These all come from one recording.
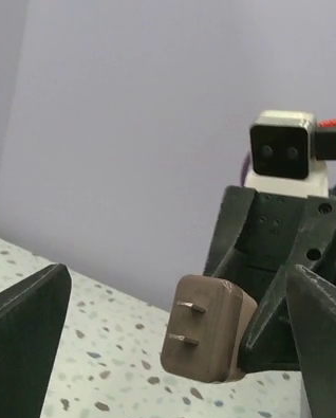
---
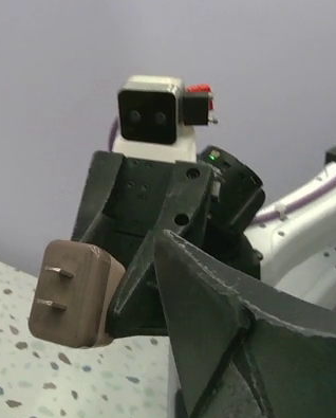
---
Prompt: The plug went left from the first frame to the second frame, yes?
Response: yes

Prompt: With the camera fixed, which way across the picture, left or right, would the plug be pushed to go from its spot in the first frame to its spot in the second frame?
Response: left

